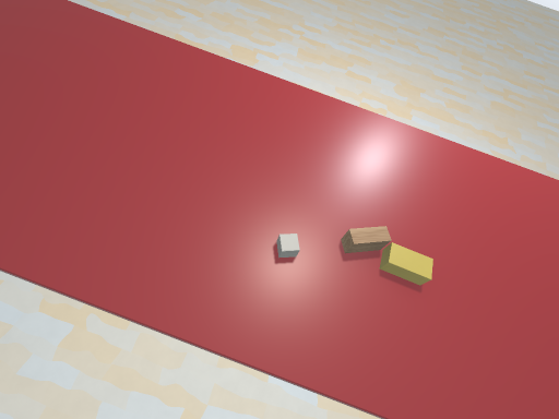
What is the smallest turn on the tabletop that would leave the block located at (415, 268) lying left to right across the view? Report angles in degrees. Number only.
20
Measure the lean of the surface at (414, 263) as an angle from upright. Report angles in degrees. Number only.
90
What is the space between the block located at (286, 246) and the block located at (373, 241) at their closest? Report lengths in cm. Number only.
9.0
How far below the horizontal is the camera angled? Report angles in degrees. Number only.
59
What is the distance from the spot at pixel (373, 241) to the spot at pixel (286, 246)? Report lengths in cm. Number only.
15.1
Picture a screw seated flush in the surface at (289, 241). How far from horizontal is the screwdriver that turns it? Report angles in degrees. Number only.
90
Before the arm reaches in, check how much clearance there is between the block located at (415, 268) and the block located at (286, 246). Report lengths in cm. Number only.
15.3
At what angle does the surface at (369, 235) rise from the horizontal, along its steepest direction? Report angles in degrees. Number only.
0
